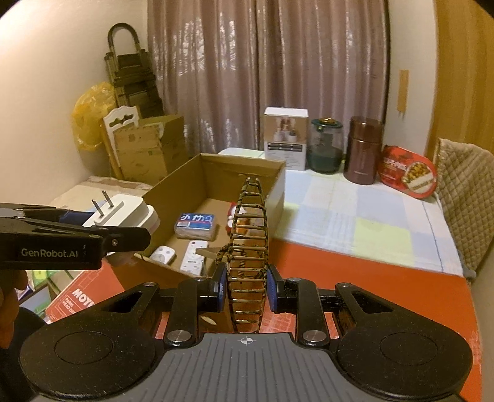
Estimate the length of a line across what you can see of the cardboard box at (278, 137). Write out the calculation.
True span ≈ 13.2 cm
Endpoints: (263, 136), (305, 140)
Span in the image = sqrt((305 - 263)^2 + (140 - 136)^2) = 42 px
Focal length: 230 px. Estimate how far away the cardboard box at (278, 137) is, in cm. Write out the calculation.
Depth = focal length * true span / span in the image = 230 * 13.2 / 42 = 72.3 cm
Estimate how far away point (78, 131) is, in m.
1.223
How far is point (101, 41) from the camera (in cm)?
116.8
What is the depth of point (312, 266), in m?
0.413
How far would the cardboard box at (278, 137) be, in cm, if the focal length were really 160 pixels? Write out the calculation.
Depth = focal length * true span / span in the image = 160 * 13.2 / 42 = 50.3 cm
